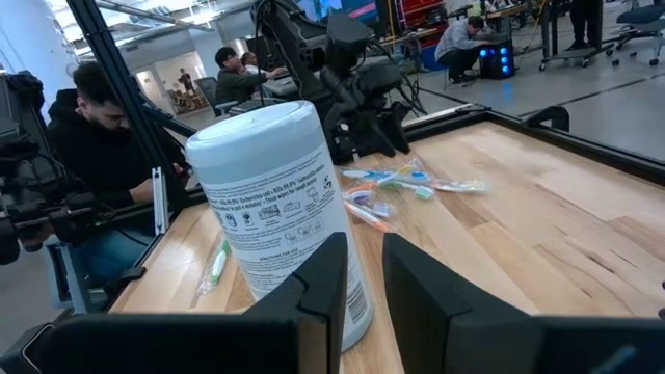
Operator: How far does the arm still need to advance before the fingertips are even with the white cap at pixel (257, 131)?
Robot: The white cap at pixel (257, 131): 12.8 centimetres.
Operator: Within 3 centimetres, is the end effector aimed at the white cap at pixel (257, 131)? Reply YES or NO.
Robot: NO
